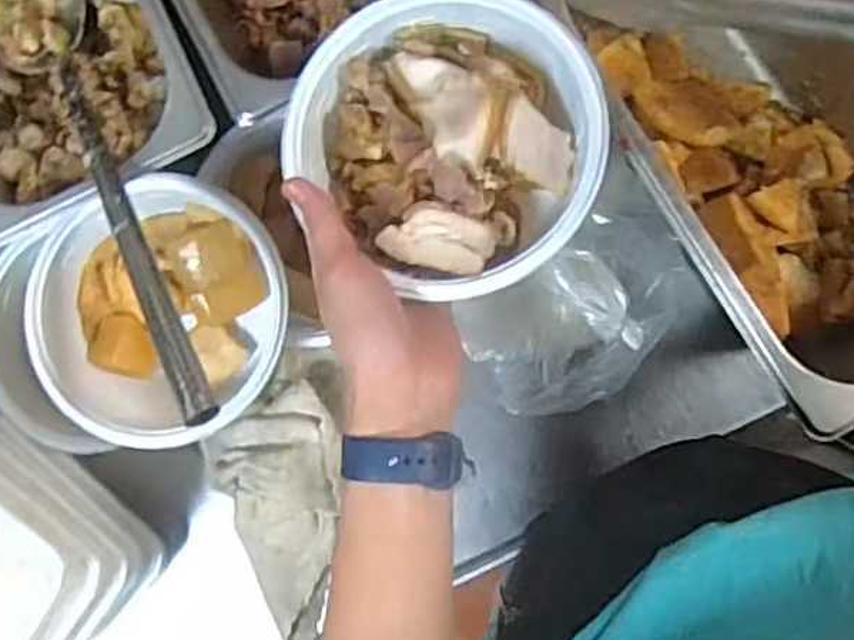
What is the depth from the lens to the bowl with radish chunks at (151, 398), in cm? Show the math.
Edge pixels: (156, 174), (156, 451)
True size across the view ≈ 18.6 cm
Size in pixels = 451 - 174 = 277 px
Focal length ≈ 840 px
Depth = focal length × true size / size in pixels = 840 × 18.6 / 277 = 56.4 cm
